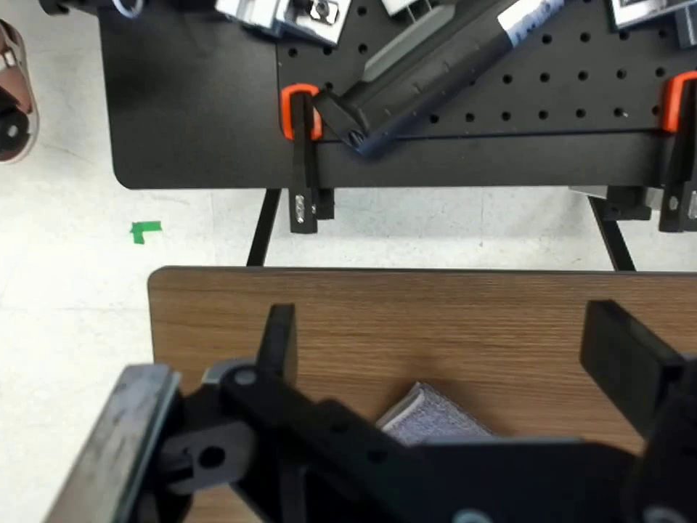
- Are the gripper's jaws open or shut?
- The gripper's jaws are open.
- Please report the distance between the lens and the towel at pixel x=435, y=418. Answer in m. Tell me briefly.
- About 0.50 m from the camera.
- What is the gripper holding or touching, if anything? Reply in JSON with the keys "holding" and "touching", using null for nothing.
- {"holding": null, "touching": null}
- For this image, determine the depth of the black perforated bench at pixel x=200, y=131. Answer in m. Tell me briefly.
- 0.44 m or so.
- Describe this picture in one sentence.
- A black gripper is above a wood-grain table with a grey cloth on it, next to a black surface with rows of holes, orange-and-black clamps and some equipment.
